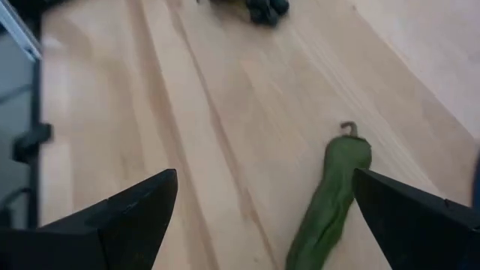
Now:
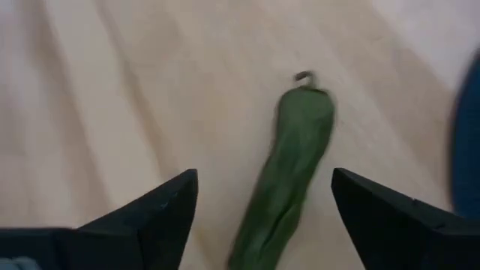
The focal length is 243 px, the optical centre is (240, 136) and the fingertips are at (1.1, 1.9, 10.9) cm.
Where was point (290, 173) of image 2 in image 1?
[334, 199]
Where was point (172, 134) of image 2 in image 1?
[246, 165]
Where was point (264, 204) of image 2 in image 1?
[314, 220]
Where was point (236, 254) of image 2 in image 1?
[293, 254]
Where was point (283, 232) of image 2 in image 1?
[328, 240]
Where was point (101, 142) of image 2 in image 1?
[196, 167]
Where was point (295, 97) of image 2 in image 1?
[340, 143]
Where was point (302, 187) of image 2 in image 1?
[343, 210]
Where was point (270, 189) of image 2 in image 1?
[319, 210]
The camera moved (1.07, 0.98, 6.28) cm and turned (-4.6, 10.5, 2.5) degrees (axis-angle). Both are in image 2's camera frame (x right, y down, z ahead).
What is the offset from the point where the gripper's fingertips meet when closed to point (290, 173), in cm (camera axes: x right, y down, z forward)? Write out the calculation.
In image 1: (334, 199)
Lens distortion: small
With the camera's turn undone = (334, 199) rotated by (4.6, -10.5, -2.5) degrees = (287, 173)
Parallax in x = 287 - 290 = -3 px, too small to triangulate
Depth by eye ~ 12.7 cm
Right of the camera = (x - centre x) * depth / focal length = (290 - 240) * 12.7 / 243 = 2.6 cm
Down from the camera = (y - centre y) * depth / focal length = (173 - 136) * 12.7 / 243 = 1.9 cm
Offset = (right, down, depth) - fingertips = (2.6, 1.9, 12.7) - (1.1, 1.9, 10.9) = (1.5, 0.0, 1.8) cm
Between the fingers? no
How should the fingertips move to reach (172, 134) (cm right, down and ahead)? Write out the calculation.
In image 1: (246, 165)
Lens distortion: small
With the camera's turn undone = (246, 165) rotated by (4.6, -10.5, -2.5) degrees = (202, 146)
Parallax in x = 202 - 172 = 30 px
Pixels from centre = 202 - 240 = -38 px
Depth = (focal length * move right - pixels from centre * move ahead) / parallax = (243 * 1.07 - (-38) * 6.28) / 30 = (260.01 - (-238.64)) / 30 = 498.65 / 30 = 16.6 cm
Right of the camera = (x - centre x) * depth / focal length = (172 - 240) * 16.6 / 243 = -4.6 cm
Down from the camera = (y - centre y) * depth / focal length = (134 - 136) * 16.6 / 243 = -0.1 cm
Offset = (right, down, depth) - fingertips = (-4.6, -0.1, 16.6) - (1.1, 1.9, 10.9) = (-5.7, -2.0, 5.7) cm
Between the fingers? no
